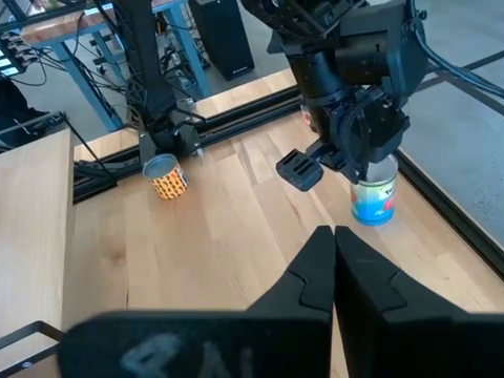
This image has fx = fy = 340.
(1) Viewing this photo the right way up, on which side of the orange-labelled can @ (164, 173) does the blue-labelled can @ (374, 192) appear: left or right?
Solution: right
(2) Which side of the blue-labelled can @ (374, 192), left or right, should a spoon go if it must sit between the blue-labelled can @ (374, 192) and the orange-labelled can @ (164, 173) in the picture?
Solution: left
